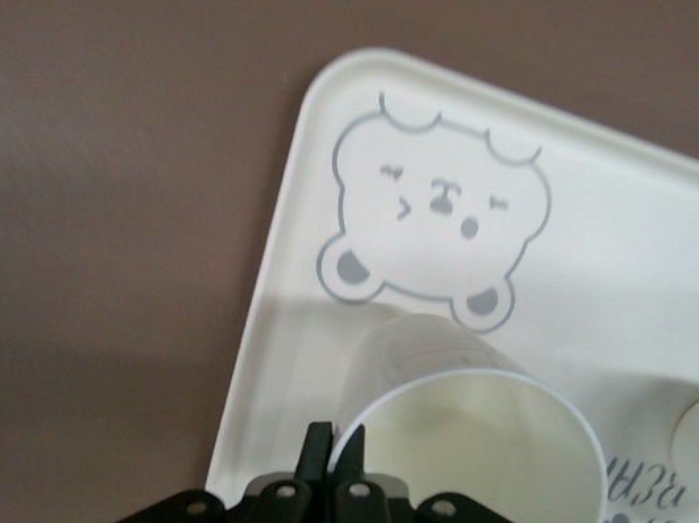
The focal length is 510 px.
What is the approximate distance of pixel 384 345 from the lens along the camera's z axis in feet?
0.608

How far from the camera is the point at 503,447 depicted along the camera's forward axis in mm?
185

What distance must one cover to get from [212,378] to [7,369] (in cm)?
7.9

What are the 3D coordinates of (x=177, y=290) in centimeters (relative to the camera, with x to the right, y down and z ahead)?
(-7.1, 1.2, 21.3)

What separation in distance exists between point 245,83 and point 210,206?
52mm

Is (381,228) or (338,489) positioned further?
(381,228)

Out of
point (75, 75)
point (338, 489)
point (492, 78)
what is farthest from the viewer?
point (492, 78)

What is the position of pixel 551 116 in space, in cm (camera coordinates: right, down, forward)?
(8.9, -6.3, 22.2)

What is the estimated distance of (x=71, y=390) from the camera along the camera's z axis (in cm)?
20.9

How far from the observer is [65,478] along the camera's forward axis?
8.32 inches

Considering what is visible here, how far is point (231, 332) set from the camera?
0.218m

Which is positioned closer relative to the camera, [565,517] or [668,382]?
[565,517]

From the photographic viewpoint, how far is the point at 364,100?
21.5cm

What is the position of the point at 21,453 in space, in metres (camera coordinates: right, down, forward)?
(-0.133, 0.078, 0.208)

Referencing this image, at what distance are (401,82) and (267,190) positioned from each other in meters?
0.072

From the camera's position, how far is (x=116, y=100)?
204 mm

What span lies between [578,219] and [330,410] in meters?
0.144

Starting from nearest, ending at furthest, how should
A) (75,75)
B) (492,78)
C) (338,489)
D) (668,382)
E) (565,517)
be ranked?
(338,489), (565,517), (75,75), (492,78), (668,382)

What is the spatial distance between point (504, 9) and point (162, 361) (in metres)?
0.212

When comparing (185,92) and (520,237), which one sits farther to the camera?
(520,237)

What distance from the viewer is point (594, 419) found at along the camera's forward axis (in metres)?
0.247

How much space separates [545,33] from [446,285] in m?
0.122

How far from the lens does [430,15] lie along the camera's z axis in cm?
22.1
